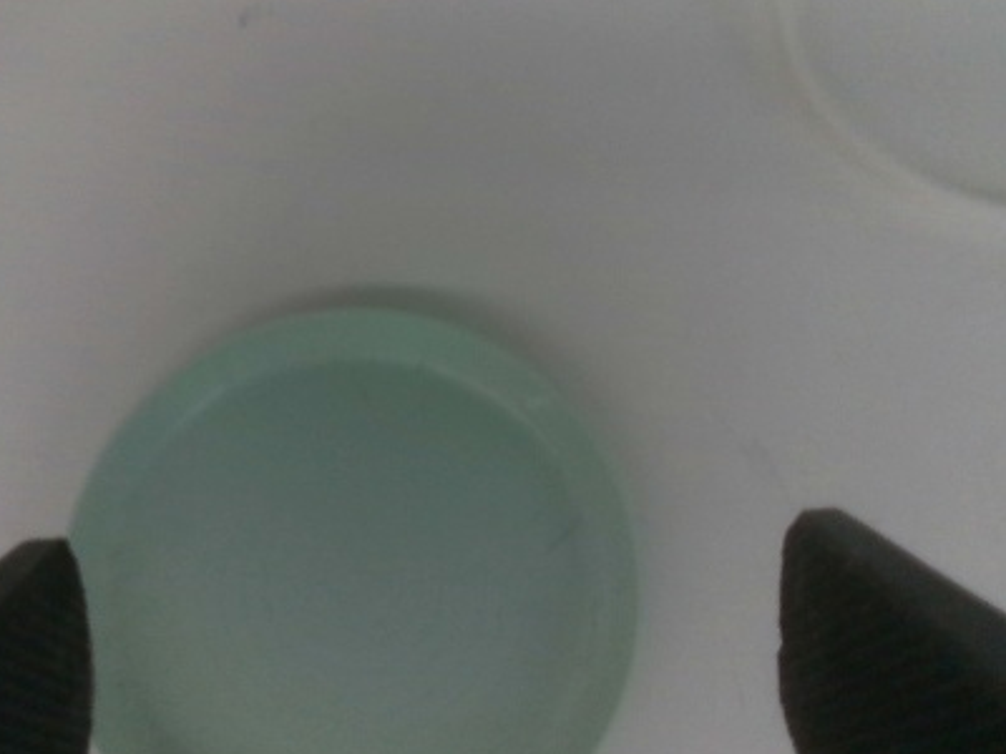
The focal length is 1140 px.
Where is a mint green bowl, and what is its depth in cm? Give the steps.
Location: (353, 539)
Endpoints: (74, 537), (627, 537)
Size in the image = 627 - 74 = 553 px
Real size ≈ 18.5 cm
Depth = focal length × real size / size in the image = 1140 × 18.5 / 553 = 38.1 cm
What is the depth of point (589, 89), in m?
0.472
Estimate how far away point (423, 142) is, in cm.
45.8
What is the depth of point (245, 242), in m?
0.436
